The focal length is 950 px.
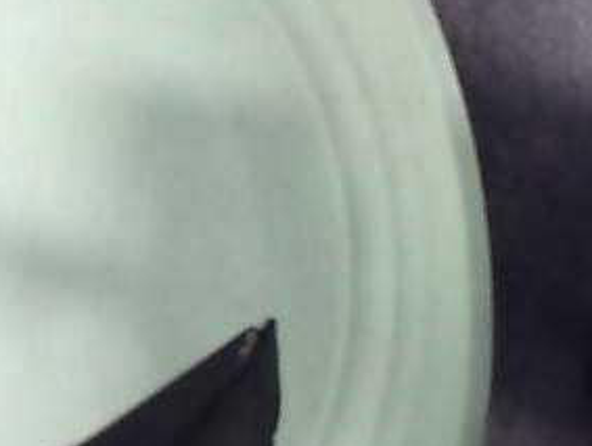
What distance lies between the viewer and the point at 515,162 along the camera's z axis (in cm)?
13.9

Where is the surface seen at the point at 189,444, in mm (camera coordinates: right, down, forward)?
(-10, 22, 101)

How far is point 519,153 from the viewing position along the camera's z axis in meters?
0.139

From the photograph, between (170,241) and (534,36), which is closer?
(534,36)

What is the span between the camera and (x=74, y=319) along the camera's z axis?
17.2 centimetres

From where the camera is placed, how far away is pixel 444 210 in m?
0.131

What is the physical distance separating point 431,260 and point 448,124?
2.0 centimetres

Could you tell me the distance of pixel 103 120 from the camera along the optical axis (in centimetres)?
16.3

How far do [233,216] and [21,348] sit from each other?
0.165ft

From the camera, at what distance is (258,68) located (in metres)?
0.147

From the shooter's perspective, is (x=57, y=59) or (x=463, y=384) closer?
(x=463, y=384)

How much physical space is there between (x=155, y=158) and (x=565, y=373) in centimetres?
7.4

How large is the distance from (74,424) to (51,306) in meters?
0.021

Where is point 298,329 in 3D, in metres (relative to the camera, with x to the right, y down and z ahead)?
(0.000, 0.017, 0.152)

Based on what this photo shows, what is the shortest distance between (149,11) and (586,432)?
95mm

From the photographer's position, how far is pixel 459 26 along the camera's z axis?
0.141 m

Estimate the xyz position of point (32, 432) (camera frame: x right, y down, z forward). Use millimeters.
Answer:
(-46, 37, 180)

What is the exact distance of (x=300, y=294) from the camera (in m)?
0.150

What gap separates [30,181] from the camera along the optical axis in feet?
0.567
